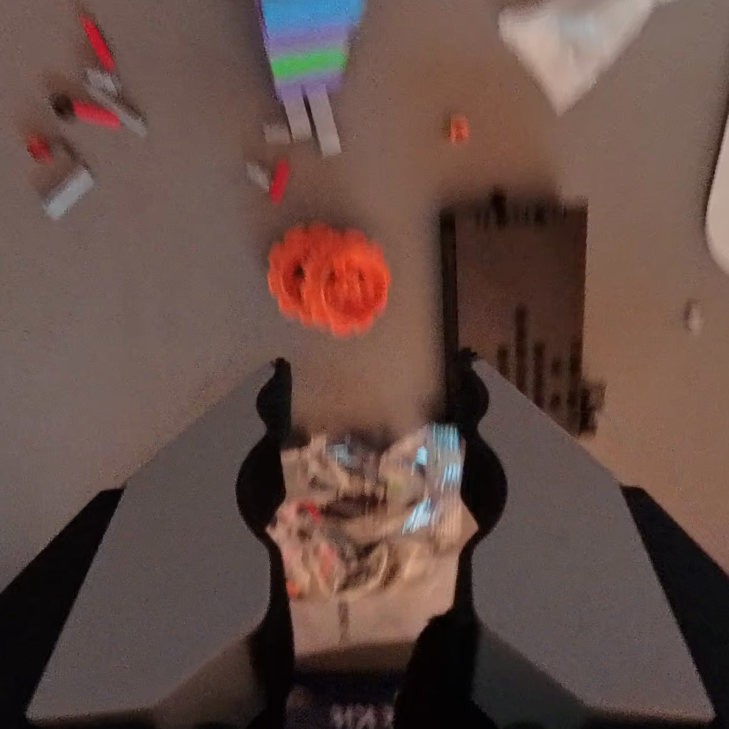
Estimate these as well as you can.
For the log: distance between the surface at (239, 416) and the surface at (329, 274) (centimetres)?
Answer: 14.3
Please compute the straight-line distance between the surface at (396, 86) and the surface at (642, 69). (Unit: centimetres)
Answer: 10.6
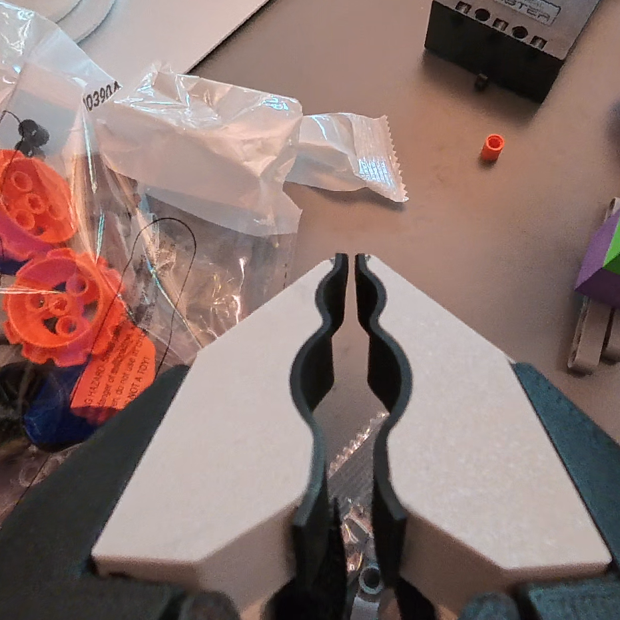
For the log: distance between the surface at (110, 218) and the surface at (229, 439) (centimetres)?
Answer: 12.8
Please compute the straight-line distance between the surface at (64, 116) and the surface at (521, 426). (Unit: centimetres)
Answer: 16.3
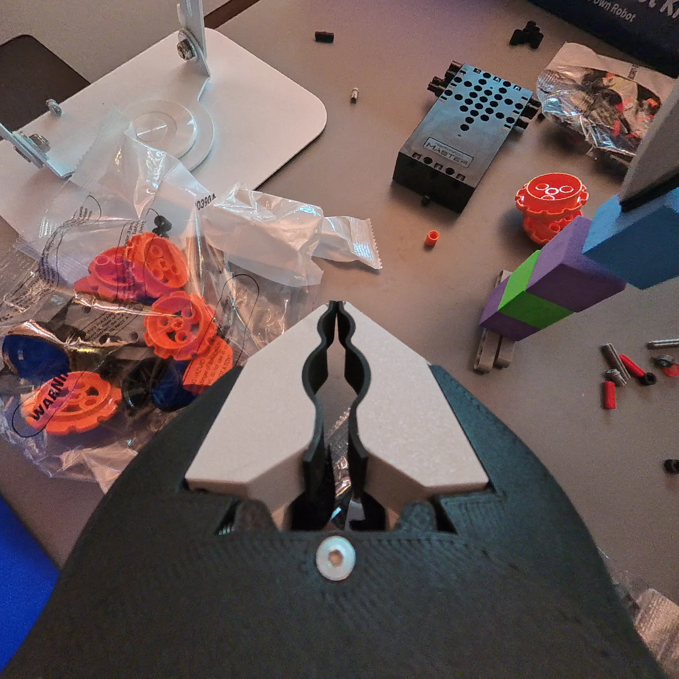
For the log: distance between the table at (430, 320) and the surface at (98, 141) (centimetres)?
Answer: 21.9
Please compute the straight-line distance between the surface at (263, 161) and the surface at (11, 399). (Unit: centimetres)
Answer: 20.7
